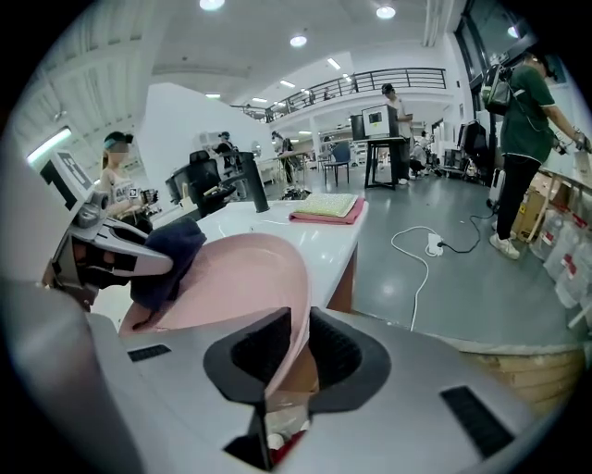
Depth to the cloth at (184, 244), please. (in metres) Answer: 0.162 metres
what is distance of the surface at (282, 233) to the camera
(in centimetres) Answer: 28.5 centimetres
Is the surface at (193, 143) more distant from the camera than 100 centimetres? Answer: yep
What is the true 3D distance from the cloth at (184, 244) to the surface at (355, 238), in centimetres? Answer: 26.0 centimetres
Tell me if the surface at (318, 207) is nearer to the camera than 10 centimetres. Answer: nope
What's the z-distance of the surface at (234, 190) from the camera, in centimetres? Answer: 191.5 centimetres
